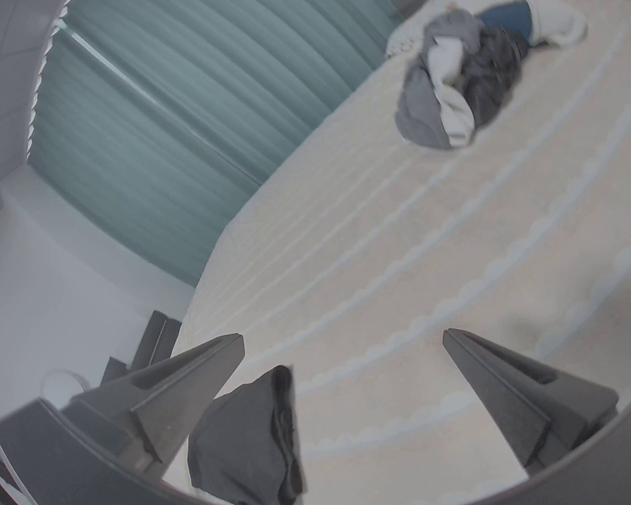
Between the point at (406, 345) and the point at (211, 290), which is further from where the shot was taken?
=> The point at (211, 290) is deeper.
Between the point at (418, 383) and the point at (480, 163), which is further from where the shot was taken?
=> The point at (480, 163) is deeper.
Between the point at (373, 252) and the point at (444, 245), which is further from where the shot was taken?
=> The point at (373, 252) is deeper.
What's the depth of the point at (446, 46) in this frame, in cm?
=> The camera is 18.7 cm from the point at (446, 46).
